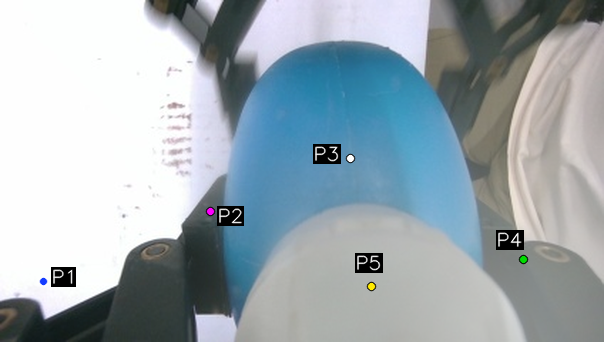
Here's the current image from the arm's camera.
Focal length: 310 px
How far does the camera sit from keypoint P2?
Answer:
3.6 in.
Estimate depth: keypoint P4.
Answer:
2.9 in.
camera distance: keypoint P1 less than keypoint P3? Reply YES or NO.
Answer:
NO.
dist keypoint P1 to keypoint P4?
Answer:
16.6 in.
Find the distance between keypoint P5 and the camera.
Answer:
2.2 in.
